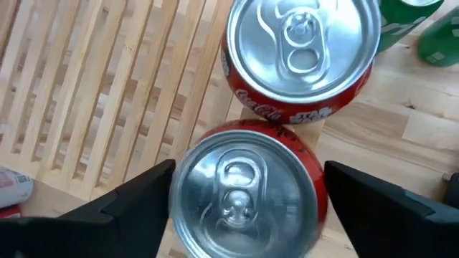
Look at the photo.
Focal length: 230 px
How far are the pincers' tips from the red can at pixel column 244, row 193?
0.024 meters, roughly.
